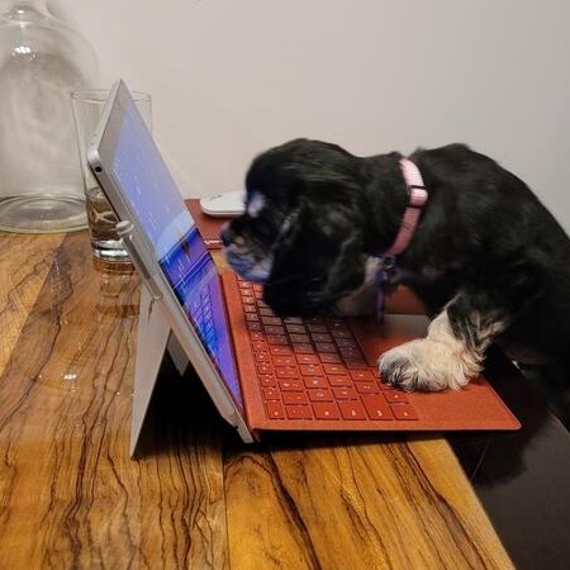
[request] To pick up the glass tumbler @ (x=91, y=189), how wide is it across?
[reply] 3.0 inches.
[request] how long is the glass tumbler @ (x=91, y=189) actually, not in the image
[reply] 6.3 inches.
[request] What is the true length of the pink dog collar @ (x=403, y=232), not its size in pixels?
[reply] 5.3 inches.
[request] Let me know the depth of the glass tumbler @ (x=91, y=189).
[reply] 42.3 inches.
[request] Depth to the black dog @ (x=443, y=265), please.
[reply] 39.0 inches.
